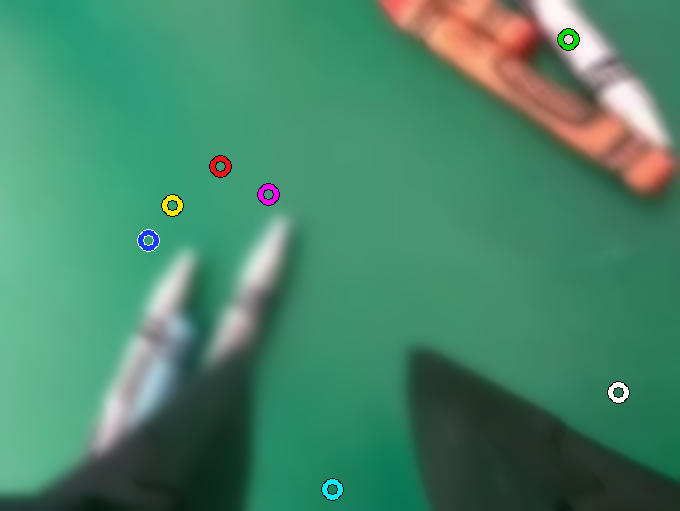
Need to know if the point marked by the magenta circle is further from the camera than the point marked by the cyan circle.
yes
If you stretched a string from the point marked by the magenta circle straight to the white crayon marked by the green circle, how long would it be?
Somewhere around 0.081 m.
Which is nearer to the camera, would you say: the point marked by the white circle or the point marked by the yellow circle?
That's the point marked by the white circle.
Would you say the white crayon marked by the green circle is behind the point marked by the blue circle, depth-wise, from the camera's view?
no
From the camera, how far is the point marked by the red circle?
It's about 0.172 m away.
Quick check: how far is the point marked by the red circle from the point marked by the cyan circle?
Around 0.093 m.
